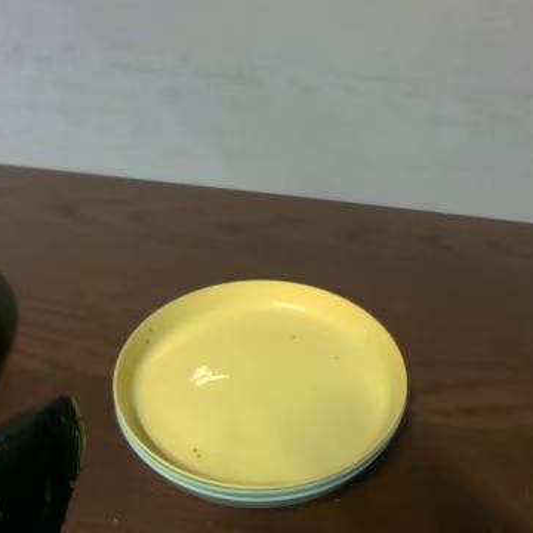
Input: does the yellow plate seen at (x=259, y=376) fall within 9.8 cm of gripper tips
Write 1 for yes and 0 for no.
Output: 0
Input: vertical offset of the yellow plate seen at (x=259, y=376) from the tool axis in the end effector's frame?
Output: 13.6 cm down
